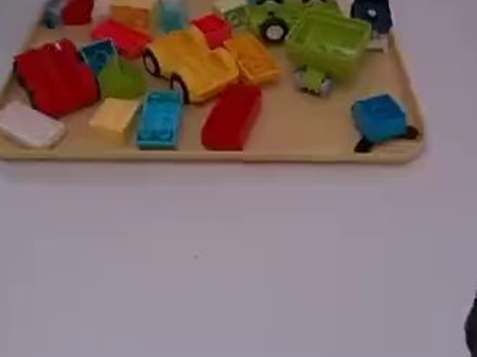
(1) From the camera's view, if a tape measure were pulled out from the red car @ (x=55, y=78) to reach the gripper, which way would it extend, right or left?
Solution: right
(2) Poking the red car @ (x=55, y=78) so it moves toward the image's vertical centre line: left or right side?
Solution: left
